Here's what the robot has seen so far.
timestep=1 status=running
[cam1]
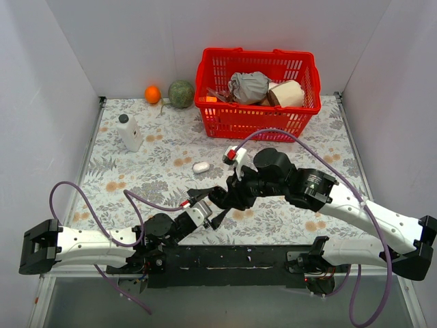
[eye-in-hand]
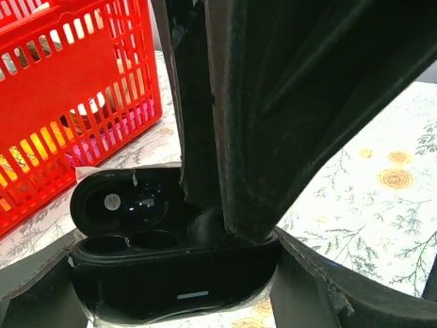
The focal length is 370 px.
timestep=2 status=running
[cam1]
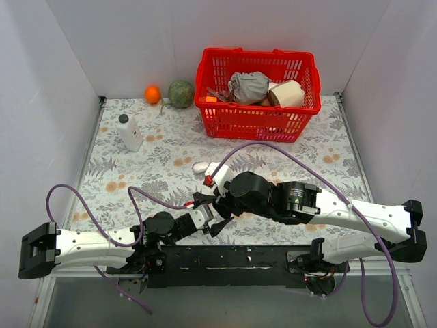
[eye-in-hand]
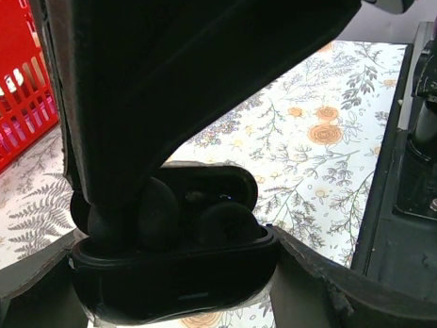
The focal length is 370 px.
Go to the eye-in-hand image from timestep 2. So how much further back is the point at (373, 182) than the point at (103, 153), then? 316 mm
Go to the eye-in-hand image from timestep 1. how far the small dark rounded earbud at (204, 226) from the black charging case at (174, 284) 21 mm
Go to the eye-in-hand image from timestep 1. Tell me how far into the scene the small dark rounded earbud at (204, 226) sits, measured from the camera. 116 mm
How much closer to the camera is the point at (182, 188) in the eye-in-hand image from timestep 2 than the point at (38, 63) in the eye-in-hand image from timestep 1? 291 mm
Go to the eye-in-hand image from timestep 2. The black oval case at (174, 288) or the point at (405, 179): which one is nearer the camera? the black oval case at (174, 288)
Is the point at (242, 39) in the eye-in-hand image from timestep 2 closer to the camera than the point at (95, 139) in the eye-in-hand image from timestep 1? yes
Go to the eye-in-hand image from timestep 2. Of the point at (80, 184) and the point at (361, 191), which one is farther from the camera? the point at (361, 191)
